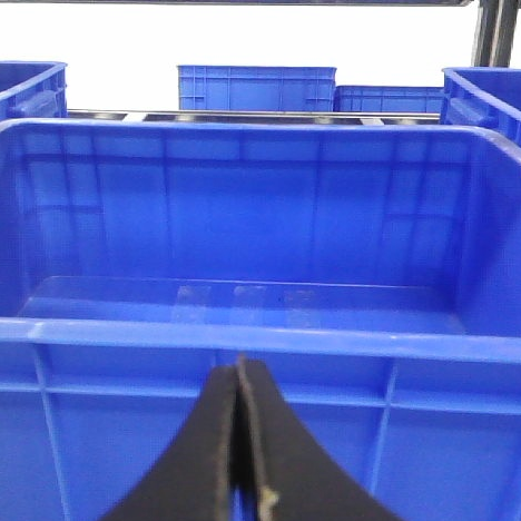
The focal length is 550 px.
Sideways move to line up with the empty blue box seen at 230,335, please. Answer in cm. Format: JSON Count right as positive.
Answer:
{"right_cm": -0.2}
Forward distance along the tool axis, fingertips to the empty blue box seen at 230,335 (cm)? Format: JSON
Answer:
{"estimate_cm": 9.1}
